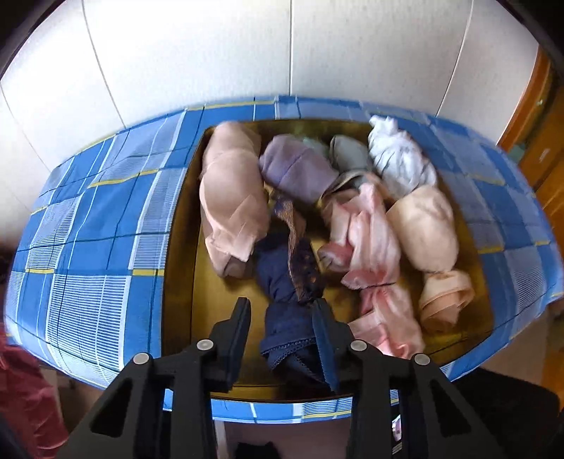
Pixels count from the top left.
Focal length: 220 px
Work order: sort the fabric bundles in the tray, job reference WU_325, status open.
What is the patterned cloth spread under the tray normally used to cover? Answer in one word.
Table
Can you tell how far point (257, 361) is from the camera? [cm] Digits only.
16.6
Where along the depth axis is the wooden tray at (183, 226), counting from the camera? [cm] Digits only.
18.5
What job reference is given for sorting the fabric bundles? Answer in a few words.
WU_325
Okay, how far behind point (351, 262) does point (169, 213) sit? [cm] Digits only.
7.0
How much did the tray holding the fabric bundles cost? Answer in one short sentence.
The photo doesn't show the tray's price, so I can't tell.
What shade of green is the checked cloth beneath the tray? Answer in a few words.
It's blue and white, not green.
